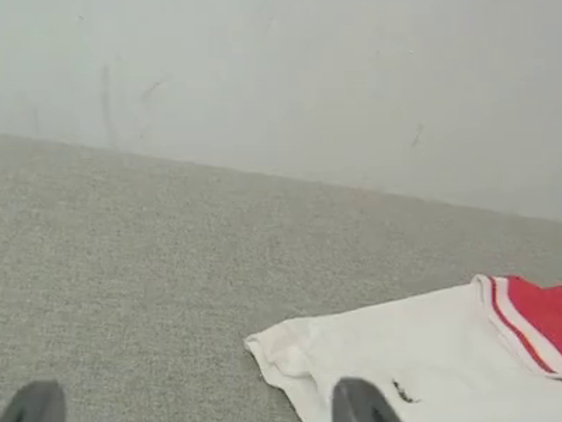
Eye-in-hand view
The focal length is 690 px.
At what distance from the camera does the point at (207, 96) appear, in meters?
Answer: The estimated depth of the point at (207, 96) from the camera is 0.589 meters.
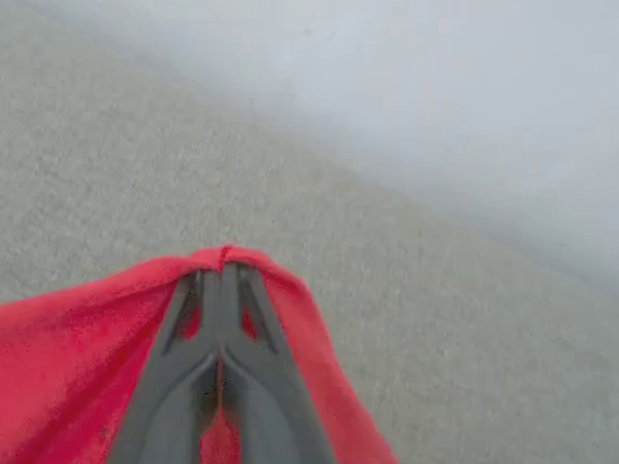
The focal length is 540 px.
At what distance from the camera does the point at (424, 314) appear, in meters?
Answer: The estimated depth of the point at (424, 314) from the camera is 0.316 meters.
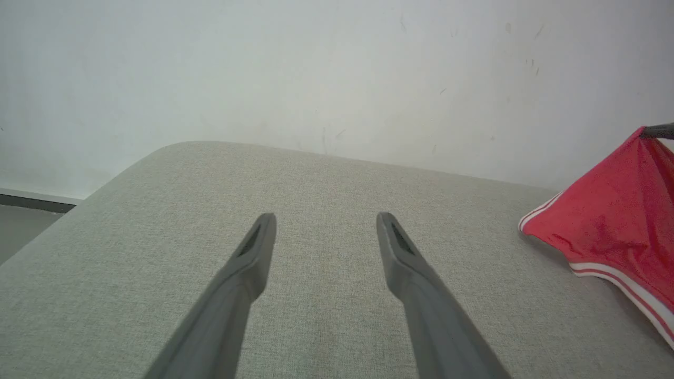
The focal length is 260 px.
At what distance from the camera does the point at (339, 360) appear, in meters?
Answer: The estimated depth of the point at (339, 360) from the camera is 0.176 meters.
